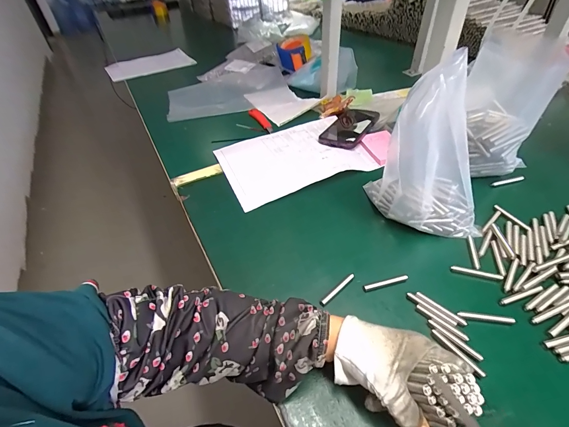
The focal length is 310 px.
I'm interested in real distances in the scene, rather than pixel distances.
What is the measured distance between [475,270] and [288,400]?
0.920ft

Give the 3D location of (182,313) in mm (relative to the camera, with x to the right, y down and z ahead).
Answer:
(-97, 94, 291)

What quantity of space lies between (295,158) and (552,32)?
0.567 m

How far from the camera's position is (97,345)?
0.775 feet

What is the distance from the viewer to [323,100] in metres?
0.763

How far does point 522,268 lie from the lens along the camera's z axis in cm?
39.5

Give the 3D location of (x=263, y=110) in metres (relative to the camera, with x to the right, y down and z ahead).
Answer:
(-0.056, -0.271, 0.811)

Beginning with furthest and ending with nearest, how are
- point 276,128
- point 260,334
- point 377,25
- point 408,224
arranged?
1. point 377,25
2. point 276,128
3. point 408,224
4. point 260,334

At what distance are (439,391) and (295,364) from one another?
0.387ft

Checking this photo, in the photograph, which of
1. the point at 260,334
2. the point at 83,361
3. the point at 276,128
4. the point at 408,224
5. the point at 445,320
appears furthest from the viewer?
the point at 276,128

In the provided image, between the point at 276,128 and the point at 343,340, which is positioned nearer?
the point at 343,340

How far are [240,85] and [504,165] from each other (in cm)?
68.1

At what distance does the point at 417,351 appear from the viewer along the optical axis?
0.868 feet

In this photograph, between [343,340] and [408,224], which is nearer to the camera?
[343,340]

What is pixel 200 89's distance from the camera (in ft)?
2.975

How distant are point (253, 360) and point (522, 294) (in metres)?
0.325

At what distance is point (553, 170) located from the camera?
0.736 m

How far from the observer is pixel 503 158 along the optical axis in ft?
1.622

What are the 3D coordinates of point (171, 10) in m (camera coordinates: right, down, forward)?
(-0.833, -1.492, 2.269)

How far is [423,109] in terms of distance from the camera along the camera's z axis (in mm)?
361

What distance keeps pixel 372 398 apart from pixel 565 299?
269 mm

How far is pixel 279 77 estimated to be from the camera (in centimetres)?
92.8

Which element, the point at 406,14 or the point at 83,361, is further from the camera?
the point at 406,14
